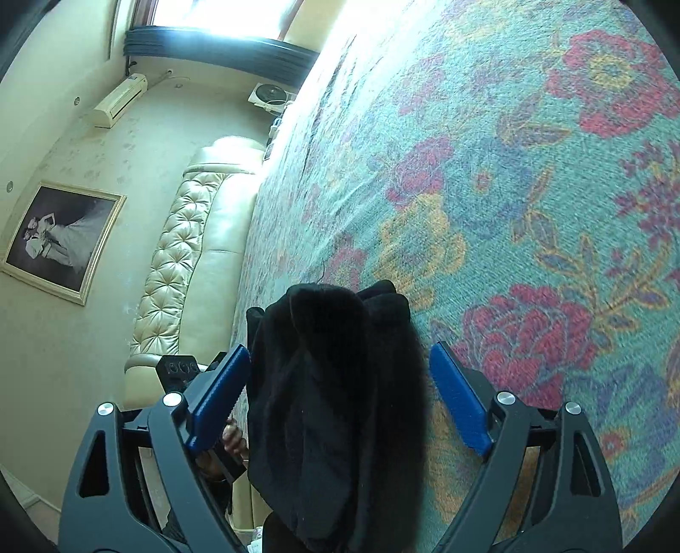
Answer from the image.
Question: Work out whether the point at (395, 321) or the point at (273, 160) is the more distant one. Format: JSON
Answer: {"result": "point at (273, 160)"}

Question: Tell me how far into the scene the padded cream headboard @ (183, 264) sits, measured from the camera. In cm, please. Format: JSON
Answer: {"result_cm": 127.5}

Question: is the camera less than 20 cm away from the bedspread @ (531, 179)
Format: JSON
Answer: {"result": true}

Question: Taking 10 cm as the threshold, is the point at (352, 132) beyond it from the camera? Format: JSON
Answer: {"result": true}

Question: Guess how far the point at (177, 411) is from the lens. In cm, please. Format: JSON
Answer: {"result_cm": 6.4}

